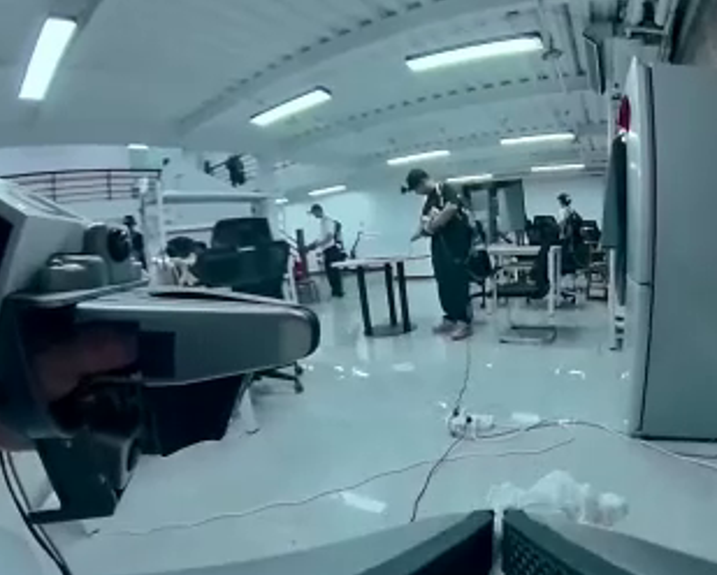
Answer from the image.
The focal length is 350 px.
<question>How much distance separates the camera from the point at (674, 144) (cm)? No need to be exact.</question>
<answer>85 centimetres or so.</answer>
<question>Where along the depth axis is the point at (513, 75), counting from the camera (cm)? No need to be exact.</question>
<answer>368 centimetres or so.</answer>
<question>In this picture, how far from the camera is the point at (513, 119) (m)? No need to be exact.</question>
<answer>About 3.98 metres.</answer>
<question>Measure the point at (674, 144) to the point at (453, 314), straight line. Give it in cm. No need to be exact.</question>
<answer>About 249 centimetres apart.</answer>
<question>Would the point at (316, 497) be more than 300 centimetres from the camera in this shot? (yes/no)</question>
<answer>No.</answer>
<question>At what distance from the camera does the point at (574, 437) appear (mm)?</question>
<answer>Approximately 1196 millimetres.</answer>
